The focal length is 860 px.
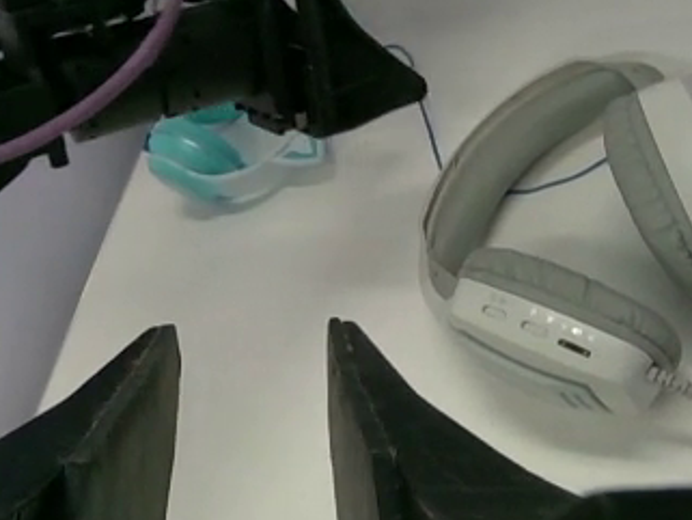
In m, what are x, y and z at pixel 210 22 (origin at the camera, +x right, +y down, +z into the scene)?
(-0.069, -0.120, 0.423)

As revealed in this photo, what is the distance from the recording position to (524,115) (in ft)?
1.68

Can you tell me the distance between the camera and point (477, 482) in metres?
0.08

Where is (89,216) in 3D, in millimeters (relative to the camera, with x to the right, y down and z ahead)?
(-292, -49, 949)

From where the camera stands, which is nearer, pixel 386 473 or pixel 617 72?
pixel 386 473

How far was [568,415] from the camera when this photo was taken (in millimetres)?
458

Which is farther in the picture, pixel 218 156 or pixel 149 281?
pixel 149 281

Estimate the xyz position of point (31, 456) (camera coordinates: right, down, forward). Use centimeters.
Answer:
(-3.2, 2.0, 8.5)

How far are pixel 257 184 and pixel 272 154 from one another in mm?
38

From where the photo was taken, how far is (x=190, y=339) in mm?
710

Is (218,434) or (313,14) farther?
(218,434)

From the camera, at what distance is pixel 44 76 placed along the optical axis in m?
0.38

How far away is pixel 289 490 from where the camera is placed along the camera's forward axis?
567 mm

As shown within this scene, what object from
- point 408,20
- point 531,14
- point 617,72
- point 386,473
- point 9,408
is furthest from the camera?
point 9,408

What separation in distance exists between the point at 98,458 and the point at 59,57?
0.34 meters

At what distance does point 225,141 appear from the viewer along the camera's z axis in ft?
2.40

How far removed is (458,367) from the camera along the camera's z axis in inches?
20.35

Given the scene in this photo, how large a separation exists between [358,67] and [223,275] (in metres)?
0.30

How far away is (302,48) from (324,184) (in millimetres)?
237

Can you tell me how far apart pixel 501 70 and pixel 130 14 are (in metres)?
0.29

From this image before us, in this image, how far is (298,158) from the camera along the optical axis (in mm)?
670

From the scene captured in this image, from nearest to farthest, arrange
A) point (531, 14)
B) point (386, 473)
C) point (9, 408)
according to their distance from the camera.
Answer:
point (386, 473), point (531, 14), point (9, 408)

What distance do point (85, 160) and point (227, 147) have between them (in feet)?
0.96
